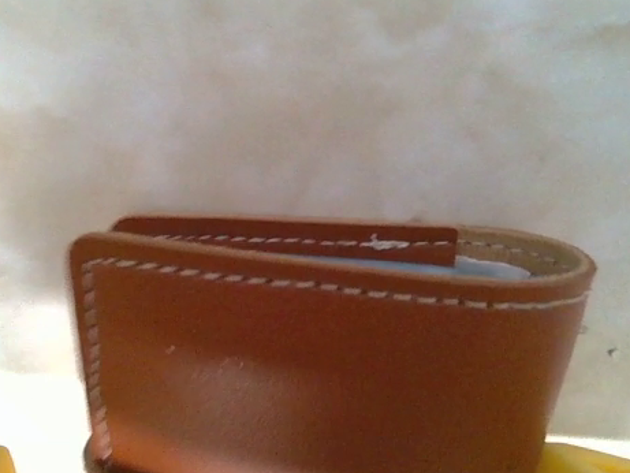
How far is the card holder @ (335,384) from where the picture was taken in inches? around 2.9 in
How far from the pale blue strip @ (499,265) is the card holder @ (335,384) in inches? around 1.3 in
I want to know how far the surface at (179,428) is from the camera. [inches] around 3.1 in
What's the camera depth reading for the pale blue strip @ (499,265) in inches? around 3.4 in
